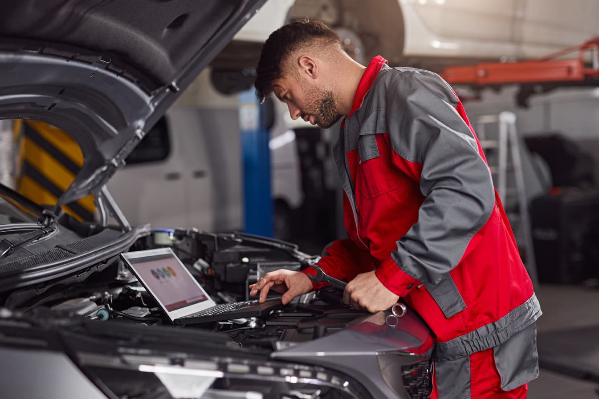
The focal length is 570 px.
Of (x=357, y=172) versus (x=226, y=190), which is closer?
(x=357, y=172)

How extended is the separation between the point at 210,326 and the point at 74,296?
46cm

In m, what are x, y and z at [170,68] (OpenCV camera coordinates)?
(-0.39, -0.40, 1.74)

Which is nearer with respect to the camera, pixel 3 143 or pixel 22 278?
pixel 22 278

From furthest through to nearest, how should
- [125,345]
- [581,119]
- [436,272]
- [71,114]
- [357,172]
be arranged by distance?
[581,119]
[71,114]
[357,172]
[436,272]
[125,345]

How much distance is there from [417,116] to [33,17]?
83 cm

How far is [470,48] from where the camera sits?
12.0 feet

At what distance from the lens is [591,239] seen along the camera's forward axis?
5.47m

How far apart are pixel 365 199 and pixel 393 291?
239 millimetres

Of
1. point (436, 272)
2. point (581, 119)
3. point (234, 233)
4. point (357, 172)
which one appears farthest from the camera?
point (581, 119)

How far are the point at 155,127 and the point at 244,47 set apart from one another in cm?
180

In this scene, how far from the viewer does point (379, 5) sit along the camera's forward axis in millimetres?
3559

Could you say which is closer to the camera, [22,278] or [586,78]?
[22,278]

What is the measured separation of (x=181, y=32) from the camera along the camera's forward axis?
163 centimetres

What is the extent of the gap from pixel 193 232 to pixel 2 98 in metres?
0.81

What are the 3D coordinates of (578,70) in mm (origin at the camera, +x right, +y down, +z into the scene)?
(1729, -797, 3541)

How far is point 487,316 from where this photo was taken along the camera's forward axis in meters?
1.25

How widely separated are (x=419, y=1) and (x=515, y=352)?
266cm

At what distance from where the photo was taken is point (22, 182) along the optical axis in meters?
4.29

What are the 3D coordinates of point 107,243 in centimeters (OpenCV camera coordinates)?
(-55, 13, 164)

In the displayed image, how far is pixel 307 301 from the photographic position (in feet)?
5.11

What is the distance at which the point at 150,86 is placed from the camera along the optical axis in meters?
1.78

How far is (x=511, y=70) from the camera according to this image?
3.56 m
